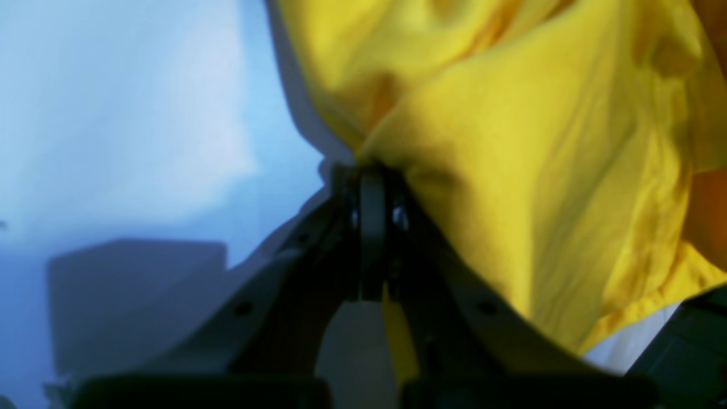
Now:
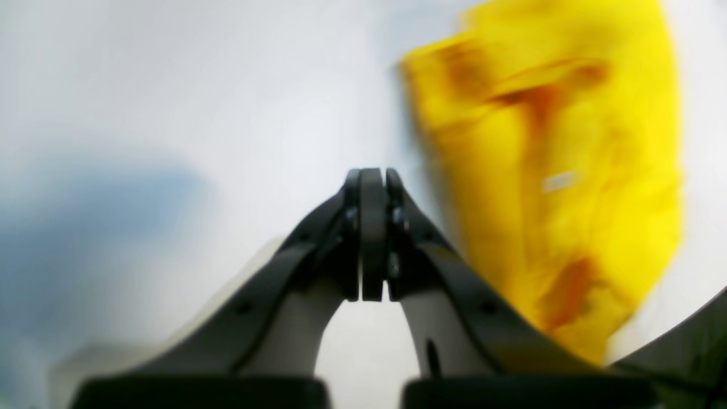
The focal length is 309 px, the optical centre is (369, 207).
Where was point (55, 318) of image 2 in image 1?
out of view
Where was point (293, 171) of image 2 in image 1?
out of view
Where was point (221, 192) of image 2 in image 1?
out of view
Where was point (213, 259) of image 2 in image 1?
out of view
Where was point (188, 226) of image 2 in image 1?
out of view
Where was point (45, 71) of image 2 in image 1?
out of view
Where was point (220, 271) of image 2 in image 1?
out of view
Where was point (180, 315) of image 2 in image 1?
out of view
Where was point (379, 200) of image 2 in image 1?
on the gripper
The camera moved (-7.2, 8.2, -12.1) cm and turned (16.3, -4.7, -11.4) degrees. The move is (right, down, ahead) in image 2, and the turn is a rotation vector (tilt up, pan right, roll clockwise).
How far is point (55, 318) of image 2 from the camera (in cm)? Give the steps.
Same point in image 1: out of view, so can't triangulate
Depth ~ 13.3 cm
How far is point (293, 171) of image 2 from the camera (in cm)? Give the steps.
Same point in image 1: out of view, so can't triangulate
Depth ~ 17.4 cm
